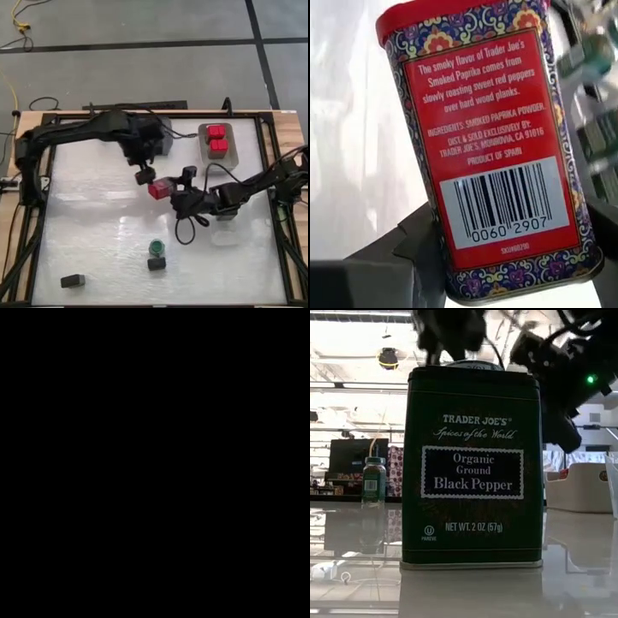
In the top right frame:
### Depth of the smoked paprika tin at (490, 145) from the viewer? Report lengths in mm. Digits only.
72

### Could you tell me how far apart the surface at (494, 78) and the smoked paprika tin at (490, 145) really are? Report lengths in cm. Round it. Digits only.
2

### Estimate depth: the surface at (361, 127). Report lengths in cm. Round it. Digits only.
20

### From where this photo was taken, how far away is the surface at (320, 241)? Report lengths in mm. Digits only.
157

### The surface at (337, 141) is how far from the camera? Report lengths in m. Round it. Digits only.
0.18

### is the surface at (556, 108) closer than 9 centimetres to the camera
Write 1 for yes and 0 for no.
1

